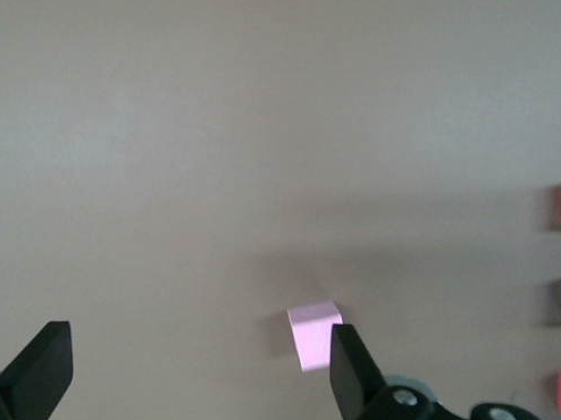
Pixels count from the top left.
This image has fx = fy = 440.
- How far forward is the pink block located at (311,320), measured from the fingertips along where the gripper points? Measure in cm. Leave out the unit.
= 38.8
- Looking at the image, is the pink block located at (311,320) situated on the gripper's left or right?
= right
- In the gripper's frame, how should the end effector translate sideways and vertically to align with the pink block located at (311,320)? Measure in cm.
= right 11.7, down 14.9
